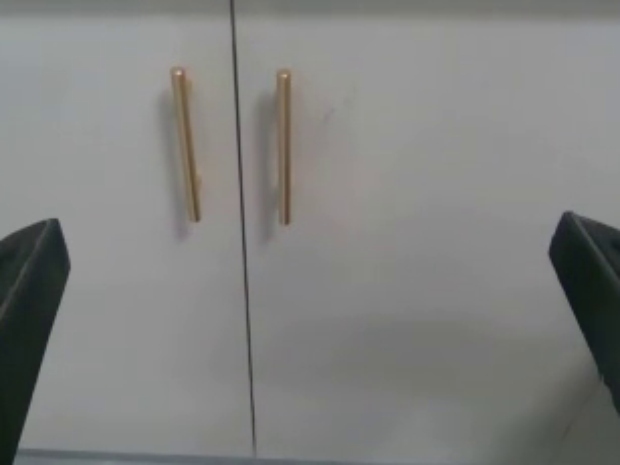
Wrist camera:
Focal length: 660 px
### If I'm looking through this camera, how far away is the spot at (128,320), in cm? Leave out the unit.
69.8

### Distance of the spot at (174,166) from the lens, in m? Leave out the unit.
0.568

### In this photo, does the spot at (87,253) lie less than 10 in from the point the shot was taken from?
no

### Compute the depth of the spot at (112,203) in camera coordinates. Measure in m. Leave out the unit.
0.594

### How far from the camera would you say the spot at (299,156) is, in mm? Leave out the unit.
565

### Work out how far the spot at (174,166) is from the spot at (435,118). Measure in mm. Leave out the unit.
223

